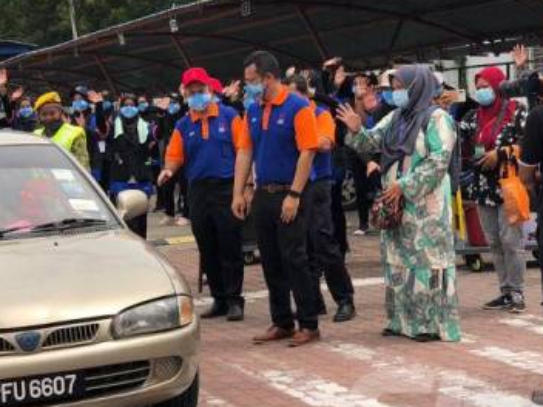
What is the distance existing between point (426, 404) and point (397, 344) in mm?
1791

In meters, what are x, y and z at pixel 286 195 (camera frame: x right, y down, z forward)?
(0.10, -0.06, 8.50)

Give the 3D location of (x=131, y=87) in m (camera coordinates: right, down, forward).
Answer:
(-3.60, -3.00, 31.45)

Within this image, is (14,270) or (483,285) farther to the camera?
(483,285)

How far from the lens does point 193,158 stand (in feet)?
31.9

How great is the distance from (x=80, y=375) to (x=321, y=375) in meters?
2.42

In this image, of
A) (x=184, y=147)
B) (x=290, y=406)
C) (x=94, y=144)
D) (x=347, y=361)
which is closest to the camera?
(x=290, y=406)

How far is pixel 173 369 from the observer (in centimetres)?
573

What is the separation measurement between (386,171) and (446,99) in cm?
217

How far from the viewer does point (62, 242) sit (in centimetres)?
617

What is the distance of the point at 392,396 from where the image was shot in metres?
6.81

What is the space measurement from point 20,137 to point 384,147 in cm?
267

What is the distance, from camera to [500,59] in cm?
2441

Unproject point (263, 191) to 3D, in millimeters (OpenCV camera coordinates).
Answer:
(-60, -82, 8626)

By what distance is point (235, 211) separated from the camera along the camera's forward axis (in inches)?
355

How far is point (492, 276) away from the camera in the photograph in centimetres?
1150

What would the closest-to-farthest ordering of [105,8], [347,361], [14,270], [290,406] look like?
[14,270], [290,406], [347,361], [105,8]

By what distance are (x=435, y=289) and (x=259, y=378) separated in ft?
5.19

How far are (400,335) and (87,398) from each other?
12.2ft

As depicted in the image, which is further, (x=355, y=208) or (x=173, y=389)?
(x=355, y=208)

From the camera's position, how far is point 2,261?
578cm

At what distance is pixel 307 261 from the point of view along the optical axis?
8.58m
